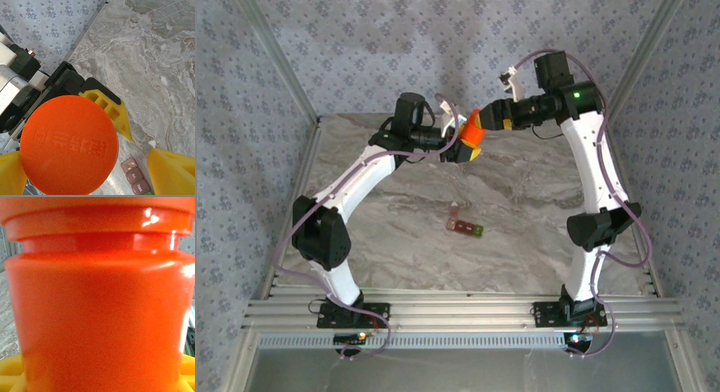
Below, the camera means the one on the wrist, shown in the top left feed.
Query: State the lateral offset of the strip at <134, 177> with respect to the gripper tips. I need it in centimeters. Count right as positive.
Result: 12.2
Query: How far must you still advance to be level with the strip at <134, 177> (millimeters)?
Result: 204
